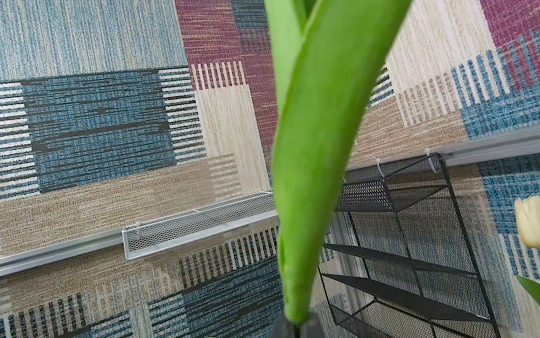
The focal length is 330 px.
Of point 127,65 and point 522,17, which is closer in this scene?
point 522,17

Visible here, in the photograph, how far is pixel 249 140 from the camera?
84.3 centimetres

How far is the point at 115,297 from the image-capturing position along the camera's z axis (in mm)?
713

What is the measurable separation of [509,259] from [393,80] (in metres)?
0.337

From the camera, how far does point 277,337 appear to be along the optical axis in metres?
0.085

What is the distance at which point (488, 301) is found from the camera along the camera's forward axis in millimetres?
497

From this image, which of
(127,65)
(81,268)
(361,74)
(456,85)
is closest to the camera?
(361,74)

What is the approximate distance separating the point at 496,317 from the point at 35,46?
0.979 m

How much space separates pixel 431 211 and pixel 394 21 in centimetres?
61.5

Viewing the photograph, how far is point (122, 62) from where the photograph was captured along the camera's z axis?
75.6 cm

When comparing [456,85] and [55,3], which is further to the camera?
[55,3]

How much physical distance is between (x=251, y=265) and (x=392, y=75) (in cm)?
51.1

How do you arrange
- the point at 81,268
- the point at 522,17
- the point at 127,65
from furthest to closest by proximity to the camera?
the point at 127,65
the point at 81,268
the point at 522,17

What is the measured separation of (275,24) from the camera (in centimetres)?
8.1

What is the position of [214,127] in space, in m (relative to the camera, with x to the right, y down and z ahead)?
(-0.132, -0.096, 0.814)

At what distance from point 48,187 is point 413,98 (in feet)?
2.353

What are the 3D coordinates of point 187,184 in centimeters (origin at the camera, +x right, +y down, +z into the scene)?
(-18.5, 3.0, 78.2)

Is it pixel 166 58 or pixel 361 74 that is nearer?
pixel 361 74

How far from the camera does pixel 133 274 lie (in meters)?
0.728

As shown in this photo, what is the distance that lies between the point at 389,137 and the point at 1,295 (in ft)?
2.538

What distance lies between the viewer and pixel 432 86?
0.532m

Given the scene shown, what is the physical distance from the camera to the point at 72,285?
691mm

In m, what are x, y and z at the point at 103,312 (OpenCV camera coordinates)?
(-0.326, 0.262, 0.704)
